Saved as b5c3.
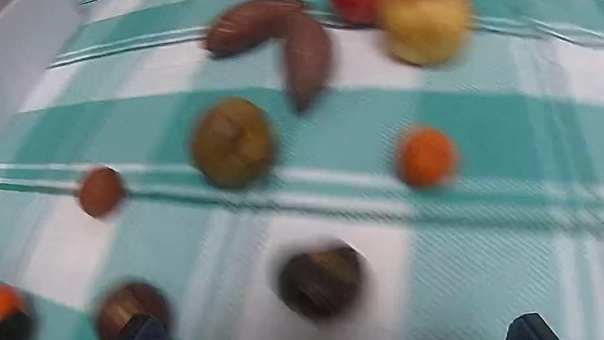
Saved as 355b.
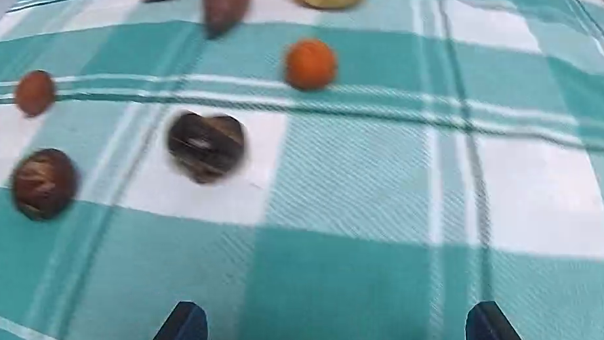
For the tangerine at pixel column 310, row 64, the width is 1.3 inches.
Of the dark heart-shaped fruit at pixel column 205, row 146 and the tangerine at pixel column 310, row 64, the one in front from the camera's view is the dark heart-shaped fruit.
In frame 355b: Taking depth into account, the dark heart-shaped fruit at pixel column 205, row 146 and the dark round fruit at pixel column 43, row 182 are 3.5 inches apart.
